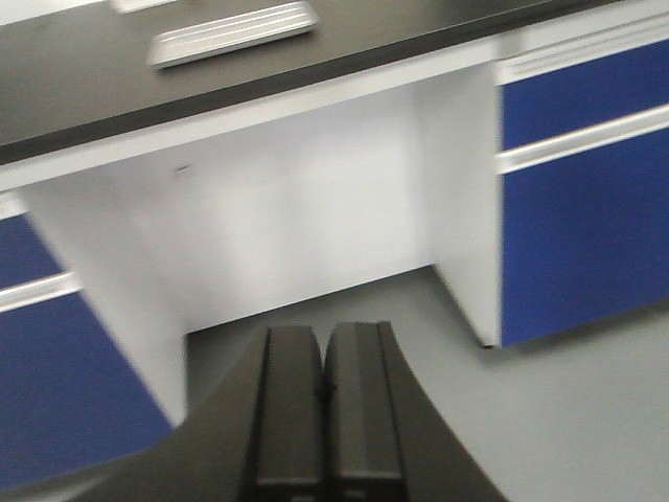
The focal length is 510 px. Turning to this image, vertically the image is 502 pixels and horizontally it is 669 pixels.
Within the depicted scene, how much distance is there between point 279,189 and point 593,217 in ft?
2.03

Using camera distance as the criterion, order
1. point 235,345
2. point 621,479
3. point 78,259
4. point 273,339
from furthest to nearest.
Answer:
point 235,345
point 621,479
point 78,259
point 273,339

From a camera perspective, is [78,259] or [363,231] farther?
[363,231]

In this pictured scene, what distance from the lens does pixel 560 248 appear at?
0.90 metres

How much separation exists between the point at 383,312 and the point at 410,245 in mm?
184

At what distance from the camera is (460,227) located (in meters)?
1.03

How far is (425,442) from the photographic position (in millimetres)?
77

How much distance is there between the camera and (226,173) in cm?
109.2

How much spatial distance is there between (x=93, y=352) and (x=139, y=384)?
0.11 meters

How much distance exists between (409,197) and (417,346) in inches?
13.75

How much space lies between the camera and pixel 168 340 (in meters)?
1.15

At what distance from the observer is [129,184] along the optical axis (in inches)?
41.91

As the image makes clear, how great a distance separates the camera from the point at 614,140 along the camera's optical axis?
786 mm

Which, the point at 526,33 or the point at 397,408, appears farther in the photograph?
the point at 526,33

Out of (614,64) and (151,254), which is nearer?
(614,64)

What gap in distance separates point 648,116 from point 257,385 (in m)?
0.87

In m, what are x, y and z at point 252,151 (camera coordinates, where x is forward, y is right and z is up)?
(1.074, -0.150, 0.164)

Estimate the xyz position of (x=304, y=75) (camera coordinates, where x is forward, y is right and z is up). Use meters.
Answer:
(0.633, -0.024, 0.189)

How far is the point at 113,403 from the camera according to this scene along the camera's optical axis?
91.9cm

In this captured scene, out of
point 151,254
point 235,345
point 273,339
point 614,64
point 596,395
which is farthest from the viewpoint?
point 235,345

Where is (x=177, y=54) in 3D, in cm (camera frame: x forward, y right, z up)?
(70.6, -20.1, 23.9)

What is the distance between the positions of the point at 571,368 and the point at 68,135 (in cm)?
100.9

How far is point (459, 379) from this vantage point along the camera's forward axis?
1.10 metres
